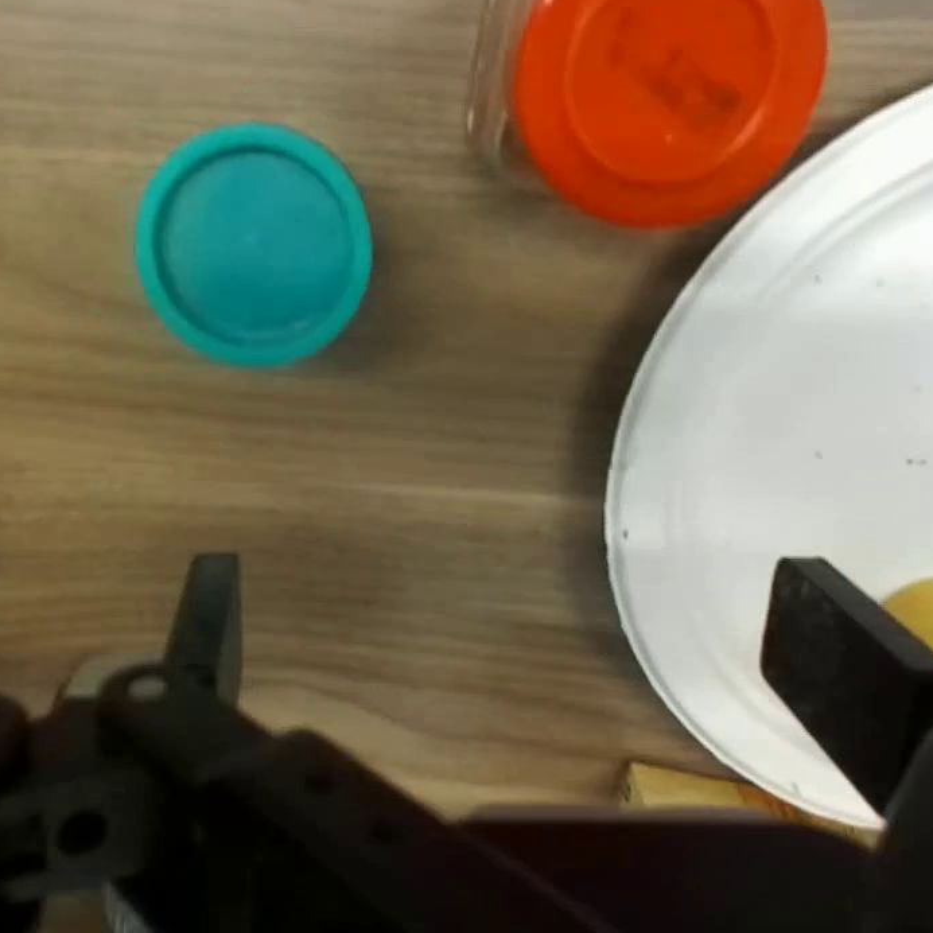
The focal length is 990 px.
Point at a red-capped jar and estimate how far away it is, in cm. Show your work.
Position in the image: (671, 88)
Endpoints: (509, 96), (819, 96)
Span in pixels = 819 − 509 = 310 px
Real span ≈ 4.4 cm
Distance from the camera = focal length × real span ÷ span in pixels = 990 × 4.4 ÷ 310 = 14.1 cm
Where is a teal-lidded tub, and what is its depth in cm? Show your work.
Position in the image: (253, 244)
Endpoints: (253, 123), (253, 368)
Span in pixels = 368 − 123 = 245 px
Real span ≈ 5.1 cm
Distance from the camera = focal length × real span ÷ span in pixels = 990 × 5.1 ÷ 245 = 20.6 cm
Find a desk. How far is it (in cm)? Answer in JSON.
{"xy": [423, 423], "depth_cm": 27.7}
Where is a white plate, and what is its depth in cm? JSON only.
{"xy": [910, 300], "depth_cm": 25.3}
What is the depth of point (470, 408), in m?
0.275
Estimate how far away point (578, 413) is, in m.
0.273
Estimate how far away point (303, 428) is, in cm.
28.1
